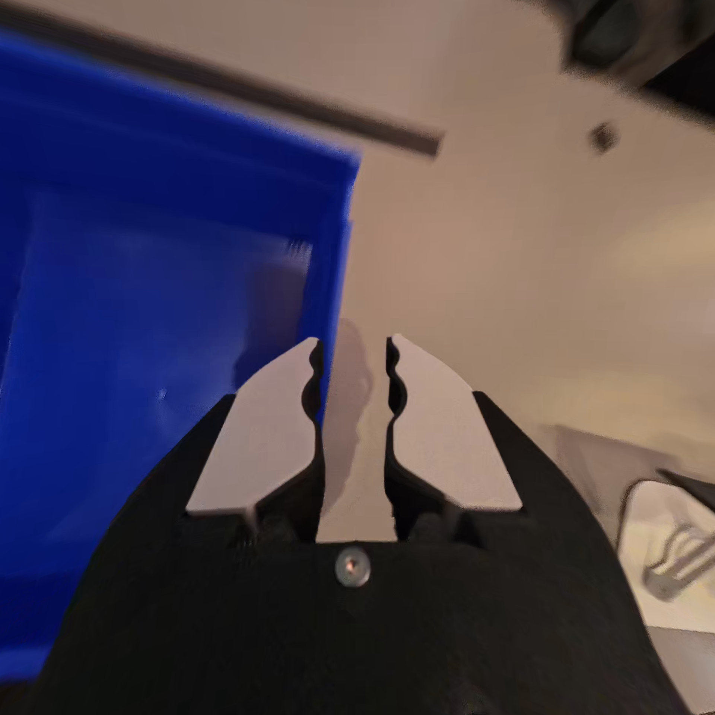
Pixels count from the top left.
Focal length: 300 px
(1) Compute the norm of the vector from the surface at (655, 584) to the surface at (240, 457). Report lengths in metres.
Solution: I'd say 0.523 metres.
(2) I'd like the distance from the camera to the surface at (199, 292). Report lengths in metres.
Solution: It's roughly 0.224 metres from the lens.
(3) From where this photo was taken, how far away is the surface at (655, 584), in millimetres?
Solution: It's about 349 millimetres away.
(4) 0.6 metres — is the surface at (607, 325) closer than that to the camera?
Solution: Yes.
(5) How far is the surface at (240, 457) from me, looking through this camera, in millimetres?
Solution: 74 millimetres, roughly.
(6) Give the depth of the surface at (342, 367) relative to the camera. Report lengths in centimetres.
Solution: Somewhere near 25.2 centimetres.
